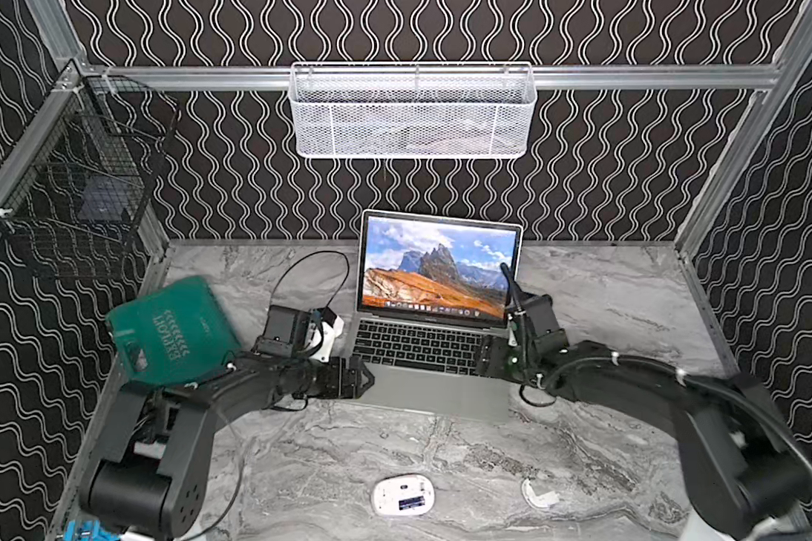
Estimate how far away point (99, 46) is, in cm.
92.8
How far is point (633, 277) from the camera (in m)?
1.181
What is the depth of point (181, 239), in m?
1.263
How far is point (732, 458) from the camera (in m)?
0.498
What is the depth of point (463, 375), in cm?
101.0
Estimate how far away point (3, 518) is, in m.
0.779
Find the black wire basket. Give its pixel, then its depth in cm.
(86, 179), 99.8 cm
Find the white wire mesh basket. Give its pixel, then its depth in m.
(338, 111), 1.048 m
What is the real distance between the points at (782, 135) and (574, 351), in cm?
62.0
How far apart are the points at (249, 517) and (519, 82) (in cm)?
83.8
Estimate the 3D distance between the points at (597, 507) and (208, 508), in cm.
61.1
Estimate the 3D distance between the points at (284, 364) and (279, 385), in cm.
2.8
